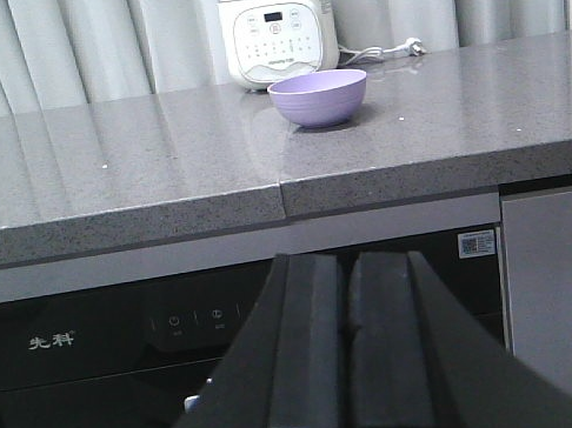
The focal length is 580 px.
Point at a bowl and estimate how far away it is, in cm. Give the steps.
Position in the image: (318, 97)
Edge pixels: (277, 108), (365, 90)
Size in pixels = √((365 − 277)² + (108 − 90)²) = 90 px
True size ≈ 11.5 cm
Depth = focal length × true size ÷ size in pixels = 580 × 11.5 ÷ 90 = 74.1 cm
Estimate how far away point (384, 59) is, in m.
1.178
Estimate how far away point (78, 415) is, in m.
0.671
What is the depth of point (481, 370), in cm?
7.6
